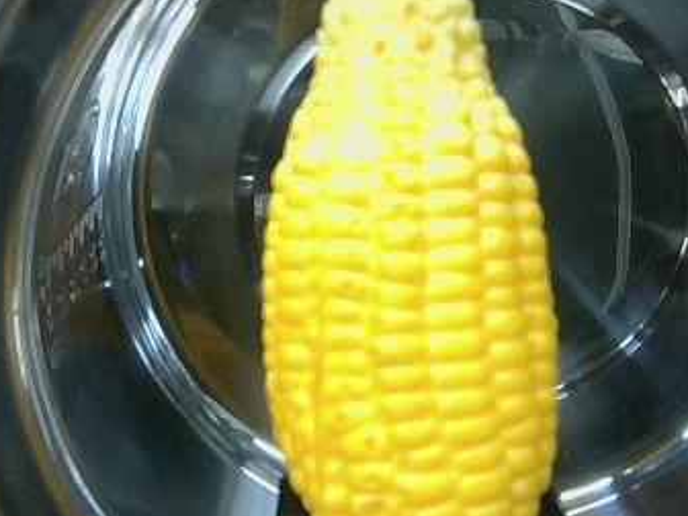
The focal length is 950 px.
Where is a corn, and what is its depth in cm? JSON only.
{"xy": [416, 310], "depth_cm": 12.6}
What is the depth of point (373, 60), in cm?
13.1
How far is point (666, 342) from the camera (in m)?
0.286
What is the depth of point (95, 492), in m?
0.206
